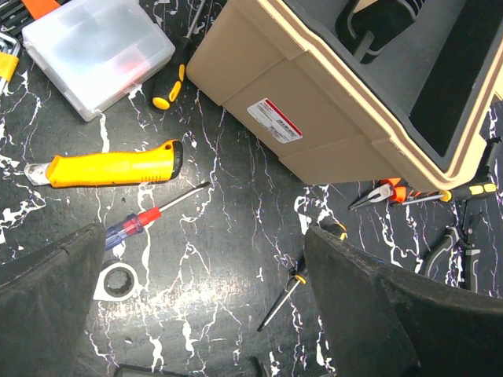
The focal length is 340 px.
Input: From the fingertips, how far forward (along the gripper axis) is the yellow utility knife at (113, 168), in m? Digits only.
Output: 0.135
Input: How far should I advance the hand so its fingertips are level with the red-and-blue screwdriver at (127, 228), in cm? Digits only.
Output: 9.5
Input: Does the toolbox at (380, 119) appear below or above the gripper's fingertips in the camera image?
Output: above
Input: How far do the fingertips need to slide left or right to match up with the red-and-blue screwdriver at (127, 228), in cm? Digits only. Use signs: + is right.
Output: -7.3
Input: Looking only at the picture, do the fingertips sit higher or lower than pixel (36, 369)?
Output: higher
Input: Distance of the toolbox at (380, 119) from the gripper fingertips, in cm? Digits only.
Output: 16.4
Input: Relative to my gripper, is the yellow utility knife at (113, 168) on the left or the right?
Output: left
